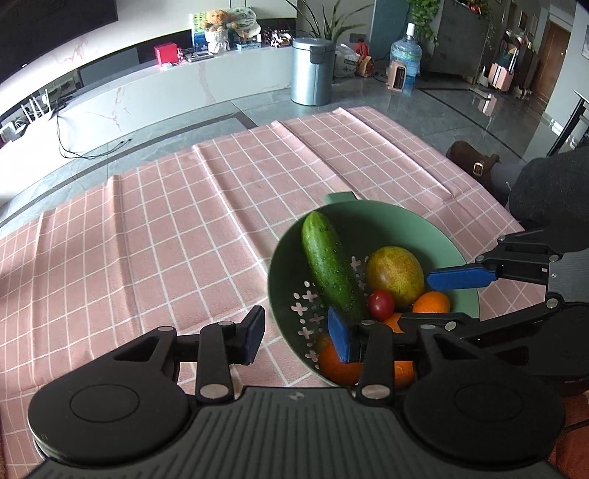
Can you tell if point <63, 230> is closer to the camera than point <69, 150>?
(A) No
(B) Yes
B

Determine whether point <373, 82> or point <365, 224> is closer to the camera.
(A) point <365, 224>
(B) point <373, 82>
A

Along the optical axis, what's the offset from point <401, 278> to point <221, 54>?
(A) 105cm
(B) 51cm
A

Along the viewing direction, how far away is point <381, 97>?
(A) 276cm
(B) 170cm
B

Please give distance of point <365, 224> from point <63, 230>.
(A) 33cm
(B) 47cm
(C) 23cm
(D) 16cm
B

